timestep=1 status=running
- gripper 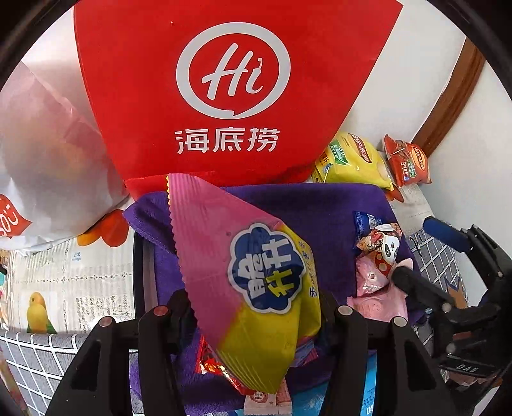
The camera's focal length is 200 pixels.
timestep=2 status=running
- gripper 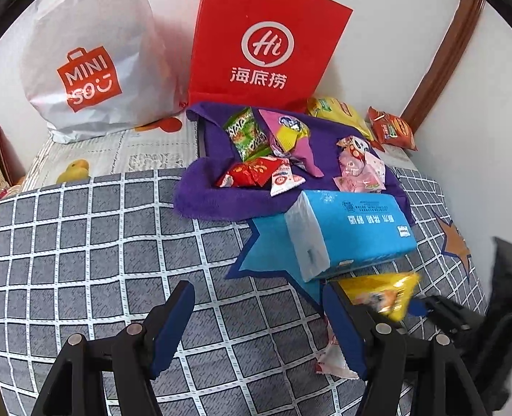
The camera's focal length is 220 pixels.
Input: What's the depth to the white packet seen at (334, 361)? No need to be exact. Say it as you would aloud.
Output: Sixteen centimetres
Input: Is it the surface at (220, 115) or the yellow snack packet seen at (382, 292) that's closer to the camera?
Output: The yellow snack packet seen at (382, 292)
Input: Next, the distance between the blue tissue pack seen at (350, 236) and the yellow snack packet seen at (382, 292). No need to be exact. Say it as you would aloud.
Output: Seven centimetres
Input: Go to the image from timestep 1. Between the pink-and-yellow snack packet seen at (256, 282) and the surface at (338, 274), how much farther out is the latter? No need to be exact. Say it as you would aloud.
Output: Fourteen centimetres
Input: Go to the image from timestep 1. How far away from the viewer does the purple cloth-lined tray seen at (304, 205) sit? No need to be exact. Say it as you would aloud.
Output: Twenty-four centimetres
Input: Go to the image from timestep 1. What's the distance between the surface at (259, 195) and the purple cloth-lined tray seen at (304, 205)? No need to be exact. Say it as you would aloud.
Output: Six centimetres
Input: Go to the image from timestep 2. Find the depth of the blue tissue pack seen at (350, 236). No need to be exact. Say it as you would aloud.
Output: Twenty-one centimetres
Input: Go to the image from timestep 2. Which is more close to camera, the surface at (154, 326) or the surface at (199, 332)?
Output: The surface at (154, 326)
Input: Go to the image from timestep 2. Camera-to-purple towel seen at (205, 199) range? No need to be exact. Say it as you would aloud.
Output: Twenty-two centimetres
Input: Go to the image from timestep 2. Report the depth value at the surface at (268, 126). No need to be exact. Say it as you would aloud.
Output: Thirty centimetres
